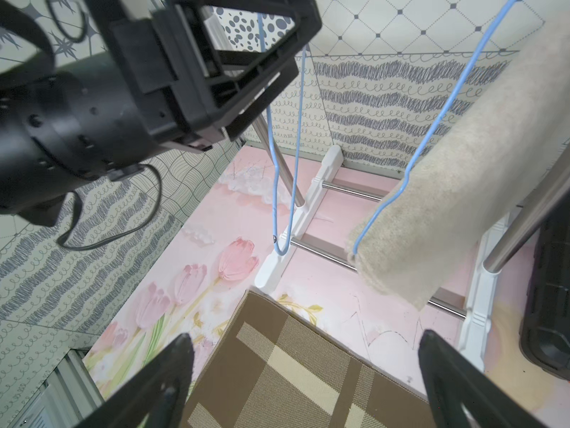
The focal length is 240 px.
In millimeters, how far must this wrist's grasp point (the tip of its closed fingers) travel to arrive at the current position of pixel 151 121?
119

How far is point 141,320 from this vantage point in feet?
2.069

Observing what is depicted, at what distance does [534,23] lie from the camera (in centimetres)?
26.3

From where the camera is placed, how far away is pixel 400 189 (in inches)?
8.12

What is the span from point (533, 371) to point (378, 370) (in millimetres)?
216

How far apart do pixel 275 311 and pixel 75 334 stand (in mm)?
551

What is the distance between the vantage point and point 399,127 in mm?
482

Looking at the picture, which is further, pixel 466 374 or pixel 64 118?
pixel 64 118

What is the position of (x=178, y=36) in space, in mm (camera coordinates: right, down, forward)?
(-47, -74, 109)

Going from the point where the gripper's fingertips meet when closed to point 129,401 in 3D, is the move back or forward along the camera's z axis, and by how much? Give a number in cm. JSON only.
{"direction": "back", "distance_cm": 2.8}

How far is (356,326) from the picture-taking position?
1.440ft

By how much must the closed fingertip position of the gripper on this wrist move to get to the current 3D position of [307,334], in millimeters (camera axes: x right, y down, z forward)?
(38, 163, 360)

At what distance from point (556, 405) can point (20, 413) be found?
41.28 inches

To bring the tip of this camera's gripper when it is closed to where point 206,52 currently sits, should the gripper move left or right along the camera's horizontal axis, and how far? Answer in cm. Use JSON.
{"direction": "left", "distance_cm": 4.7}

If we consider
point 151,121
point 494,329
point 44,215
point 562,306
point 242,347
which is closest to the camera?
point 151,121

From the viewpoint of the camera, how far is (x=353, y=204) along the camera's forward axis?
0.567m

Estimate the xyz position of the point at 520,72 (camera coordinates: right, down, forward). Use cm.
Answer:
(22.3, -12.5, 20.6)

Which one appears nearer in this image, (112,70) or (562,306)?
(112,70)

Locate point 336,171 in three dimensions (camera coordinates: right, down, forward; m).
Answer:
(0.140, -0.107, 0.629)

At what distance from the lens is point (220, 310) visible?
0.561 meters

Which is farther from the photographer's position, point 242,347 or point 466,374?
point 242,347

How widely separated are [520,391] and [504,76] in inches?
15.43

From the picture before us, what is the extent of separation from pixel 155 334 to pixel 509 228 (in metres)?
0.705

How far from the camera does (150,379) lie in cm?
7.5

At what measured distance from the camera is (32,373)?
621mm

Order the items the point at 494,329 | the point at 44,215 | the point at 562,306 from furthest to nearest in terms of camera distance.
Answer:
the point at 494,329 > the point at 562,306 > the point at 44,215

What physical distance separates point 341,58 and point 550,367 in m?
0.536
